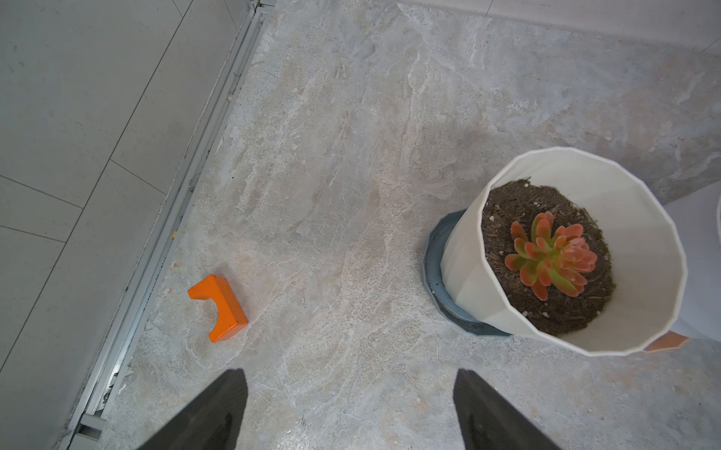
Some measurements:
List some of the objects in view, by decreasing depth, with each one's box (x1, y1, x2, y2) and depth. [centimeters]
1. gray plant saucer: [422, 210, 510, 336]; 28.8 cm
2. orange arch block: [188, 274, 248, 342]; 25.4 cm
3. succulent plant: [505, 212, 597, 301]; 18.7 cm
4. white flower pot: [441, 147, 687, 356]; 18.1 cm

